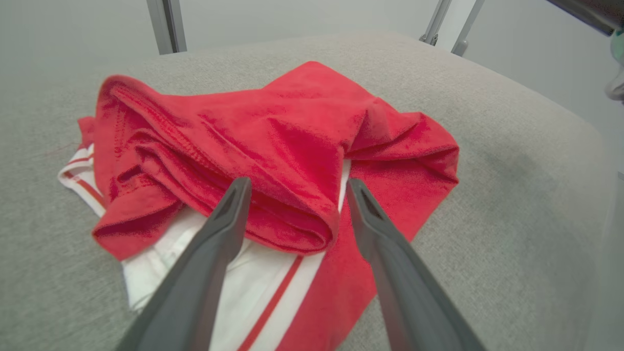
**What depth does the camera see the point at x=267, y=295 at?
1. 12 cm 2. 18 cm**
1. 12 cm

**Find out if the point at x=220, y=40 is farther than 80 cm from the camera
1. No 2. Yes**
1. No

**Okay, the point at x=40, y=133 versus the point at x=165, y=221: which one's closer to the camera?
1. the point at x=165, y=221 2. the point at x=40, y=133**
1. the point at x=165, y=221

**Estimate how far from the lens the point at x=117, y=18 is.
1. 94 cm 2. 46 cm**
2. 46 cm

